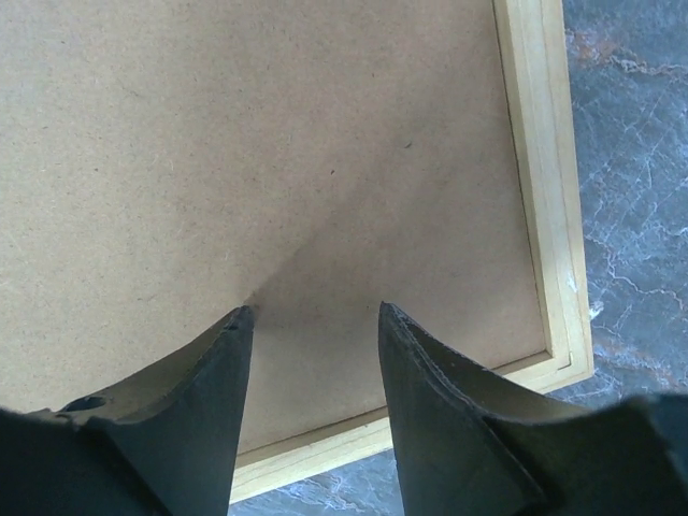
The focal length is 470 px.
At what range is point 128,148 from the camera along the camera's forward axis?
0.126 metres

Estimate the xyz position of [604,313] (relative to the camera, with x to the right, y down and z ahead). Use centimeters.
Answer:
(10.2, 2.2, 18.7)

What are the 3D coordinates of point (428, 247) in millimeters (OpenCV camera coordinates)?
(27, -3, 152)

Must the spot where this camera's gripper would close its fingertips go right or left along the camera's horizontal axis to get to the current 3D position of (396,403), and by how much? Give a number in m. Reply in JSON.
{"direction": "right", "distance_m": 0.022}

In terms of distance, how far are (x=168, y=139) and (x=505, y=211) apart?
0.106 metres

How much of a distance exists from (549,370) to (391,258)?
0.075m

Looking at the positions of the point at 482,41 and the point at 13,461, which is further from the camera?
the point at 482,41

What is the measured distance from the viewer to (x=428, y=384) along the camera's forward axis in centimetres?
8.4

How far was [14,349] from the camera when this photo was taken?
14.0 centimetres

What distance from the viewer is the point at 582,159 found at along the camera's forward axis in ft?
0.531

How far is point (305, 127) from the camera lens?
133 mm

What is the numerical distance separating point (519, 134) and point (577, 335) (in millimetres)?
77

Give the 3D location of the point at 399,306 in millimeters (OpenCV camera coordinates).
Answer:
(18, 17, 158)

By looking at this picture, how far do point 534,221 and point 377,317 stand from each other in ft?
0.193

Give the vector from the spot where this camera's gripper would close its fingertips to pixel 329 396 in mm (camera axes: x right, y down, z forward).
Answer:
(5, 32, 17)

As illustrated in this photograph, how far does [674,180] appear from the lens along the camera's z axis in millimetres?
170

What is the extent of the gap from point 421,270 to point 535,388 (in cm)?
6.6

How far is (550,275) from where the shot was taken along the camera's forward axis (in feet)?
0.521

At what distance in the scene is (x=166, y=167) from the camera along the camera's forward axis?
0.425 ft

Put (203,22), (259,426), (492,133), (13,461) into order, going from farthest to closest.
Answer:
(259,426), (492,133), (203,22), (13,461)

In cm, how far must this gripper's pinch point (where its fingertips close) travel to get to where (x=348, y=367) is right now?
2.8

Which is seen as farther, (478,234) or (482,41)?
(478,234)

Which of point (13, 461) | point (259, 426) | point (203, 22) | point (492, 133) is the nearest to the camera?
point (13, 461)

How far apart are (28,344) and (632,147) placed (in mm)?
210

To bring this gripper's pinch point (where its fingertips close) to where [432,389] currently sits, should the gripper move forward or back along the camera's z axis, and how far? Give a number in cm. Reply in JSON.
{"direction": "back", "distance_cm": 6.7}

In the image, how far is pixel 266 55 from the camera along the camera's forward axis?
12.4 centimetres
